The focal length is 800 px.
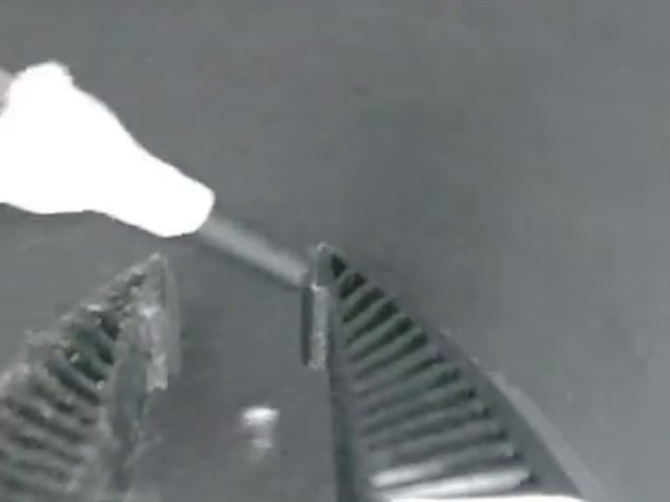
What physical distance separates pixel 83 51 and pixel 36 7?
0.011m

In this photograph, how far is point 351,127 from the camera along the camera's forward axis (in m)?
0.170

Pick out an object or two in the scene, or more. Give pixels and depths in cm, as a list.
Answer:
- loose white two-prong plug (67,161): 14.5 cm

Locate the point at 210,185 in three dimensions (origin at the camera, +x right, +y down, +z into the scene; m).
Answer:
(-0.025, -0.013, 0.160)

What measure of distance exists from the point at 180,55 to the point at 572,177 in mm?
105

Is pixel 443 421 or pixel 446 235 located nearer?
pixel 443 421

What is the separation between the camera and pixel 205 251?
165 mm

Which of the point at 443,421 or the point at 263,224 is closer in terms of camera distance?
the point at 443,421

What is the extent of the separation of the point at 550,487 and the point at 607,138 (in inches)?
5.18

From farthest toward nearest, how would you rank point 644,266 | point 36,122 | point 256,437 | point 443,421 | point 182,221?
point 644,266 → point 256,437 → point 182,221 → point 36,122 → point 443,421

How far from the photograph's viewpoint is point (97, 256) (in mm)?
154

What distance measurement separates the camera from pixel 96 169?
148 millimetres

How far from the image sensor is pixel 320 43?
160mm

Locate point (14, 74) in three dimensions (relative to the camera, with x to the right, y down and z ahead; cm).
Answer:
(-5.6, -3.1, 13.5)

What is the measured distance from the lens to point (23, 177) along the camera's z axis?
5.59 inches

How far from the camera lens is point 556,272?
213mm

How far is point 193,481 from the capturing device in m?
0.185
